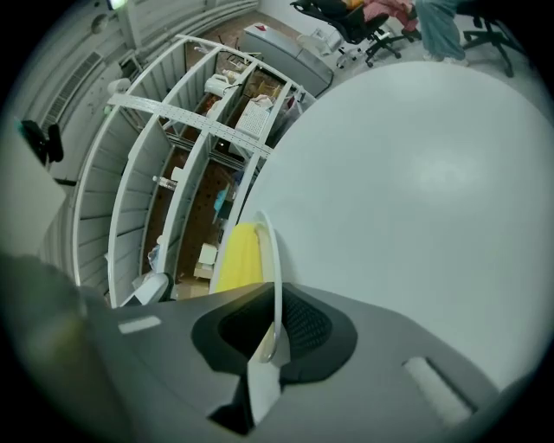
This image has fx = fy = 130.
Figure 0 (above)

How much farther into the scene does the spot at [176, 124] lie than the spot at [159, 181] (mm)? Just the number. 197
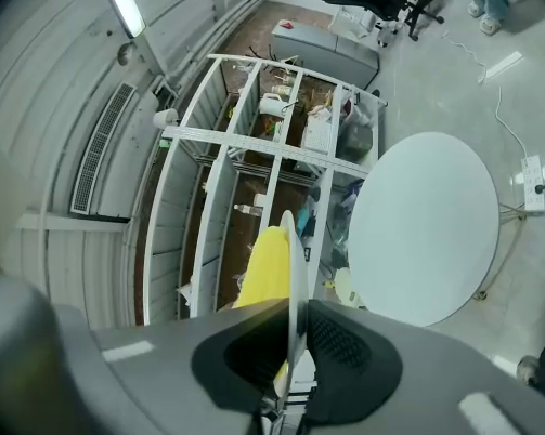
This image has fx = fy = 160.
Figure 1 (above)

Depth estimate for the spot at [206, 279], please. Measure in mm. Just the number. 1300
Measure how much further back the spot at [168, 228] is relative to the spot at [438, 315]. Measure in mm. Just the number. 1188
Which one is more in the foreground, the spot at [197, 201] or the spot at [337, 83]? spot at [337, 83]
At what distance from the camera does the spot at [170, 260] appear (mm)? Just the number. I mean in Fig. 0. 926
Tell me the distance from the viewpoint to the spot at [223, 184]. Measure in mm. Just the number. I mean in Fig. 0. 1408
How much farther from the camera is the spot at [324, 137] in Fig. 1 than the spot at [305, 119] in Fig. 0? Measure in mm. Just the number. 1025
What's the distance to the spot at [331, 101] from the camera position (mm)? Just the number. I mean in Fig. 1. 1365
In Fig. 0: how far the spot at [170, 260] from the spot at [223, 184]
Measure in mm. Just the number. 956
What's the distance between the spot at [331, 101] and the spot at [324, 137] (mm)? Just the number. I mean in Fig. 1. 557
